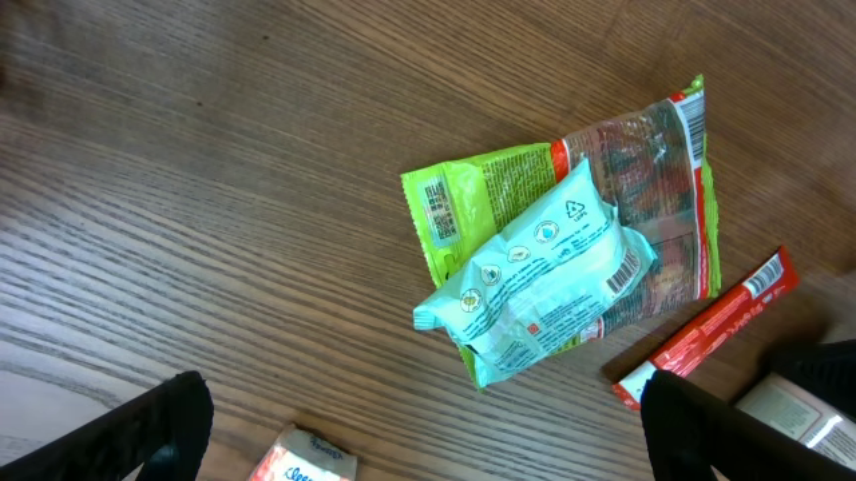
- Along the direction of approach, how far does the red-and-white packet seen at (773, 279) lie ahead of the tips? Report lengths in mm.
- 183 millimetres
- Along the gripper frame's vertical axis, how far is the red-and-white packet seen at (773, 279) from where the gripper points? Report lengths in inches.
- down: 3.2 inches
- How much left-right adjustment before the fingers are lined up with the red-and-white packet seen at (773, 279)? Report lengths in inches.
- right: 9.3 inches
